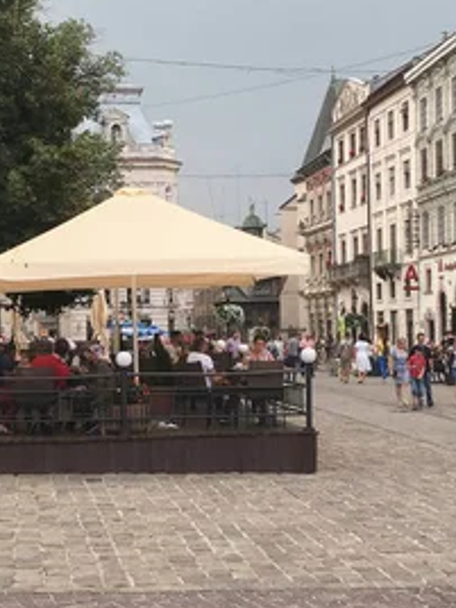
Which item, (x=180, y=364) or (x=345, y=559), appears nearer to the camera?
(x=345, y=559)

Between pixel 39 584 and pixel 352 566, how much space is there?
2117 millimetres

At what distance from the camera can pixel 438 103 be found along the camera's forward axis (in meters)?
56.4

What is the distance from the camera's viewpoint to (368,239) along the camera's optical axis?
69.4 meters

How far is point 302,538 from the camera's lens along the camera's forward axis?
30.9ft

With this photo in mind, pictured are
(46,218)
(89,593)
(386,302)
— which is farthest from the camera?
(386,302)

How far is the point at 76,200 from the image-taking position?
23.4m

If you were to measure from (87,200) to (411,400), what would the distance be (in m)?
8.46

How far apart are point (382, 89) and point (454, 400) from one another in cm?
3811

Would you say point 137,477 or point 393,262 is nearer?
point 137,477

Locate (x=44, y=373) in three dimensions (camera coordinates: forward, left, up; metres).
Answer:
(13.35, 1.97, -0.74)

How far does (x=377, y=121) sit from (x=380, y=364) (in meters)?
21.7

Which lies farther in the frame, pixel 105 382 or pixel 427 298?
pixel 427 298

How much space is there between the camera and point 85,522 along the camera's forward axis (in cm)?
1005

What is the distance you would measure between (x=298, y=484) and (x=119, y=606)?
17.8 feet

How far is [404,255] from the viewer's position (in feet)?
203

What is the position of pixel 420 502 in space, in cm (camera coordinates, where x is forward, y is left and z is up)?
(1142, -176, -182)

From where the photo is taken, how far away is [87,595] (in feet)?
24.7

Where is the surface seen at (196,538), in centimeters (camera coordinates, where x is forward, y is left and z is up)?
(937, 24, -176)

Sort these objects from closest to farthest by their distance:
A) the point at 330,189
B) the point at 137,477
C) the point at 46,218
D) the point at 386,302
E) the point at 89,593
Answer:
the point at 89,593, the point at 137,477, the point at 46,218, the point at 386,302, the point at 330,189

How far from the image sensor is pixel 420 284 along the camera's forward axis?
195ft

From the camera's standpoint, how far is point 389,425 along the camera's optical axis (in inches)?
844

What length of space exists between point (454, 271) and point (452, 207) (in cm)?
289
